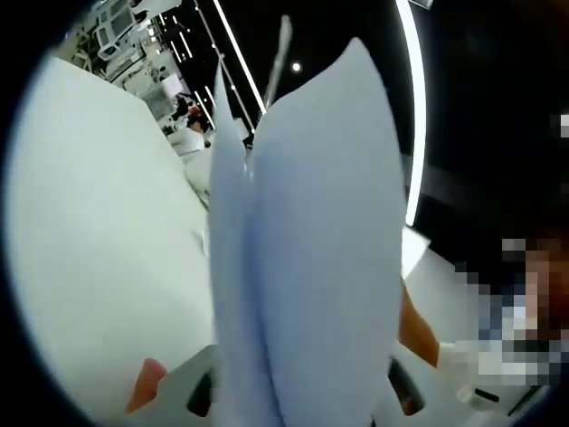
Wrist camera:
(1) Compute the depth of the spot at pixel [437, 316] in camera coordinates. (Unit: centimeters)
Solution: Maybe 150.9cm.
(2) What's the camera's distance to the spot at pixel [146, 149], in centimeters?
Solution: Estimated at 32.9cm.
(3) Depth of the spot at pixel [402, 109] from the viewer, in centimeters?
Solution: About 158.3cm.
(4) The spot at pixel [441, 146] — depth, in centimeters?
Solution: Looks like 154.7cm.
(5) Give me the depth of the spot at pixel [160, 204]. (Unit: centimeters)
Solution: Its depth is about 24.7cm.
